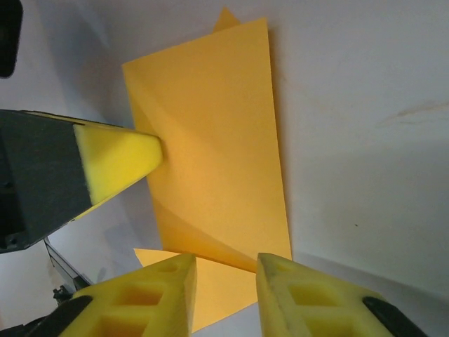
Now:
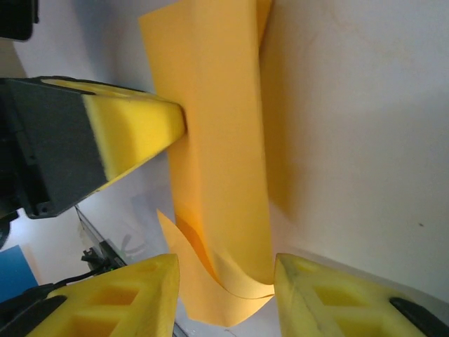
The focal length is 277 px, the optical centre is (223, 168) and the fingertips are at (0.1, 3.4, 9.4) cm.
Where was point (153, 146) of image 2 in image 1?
[139, 171]
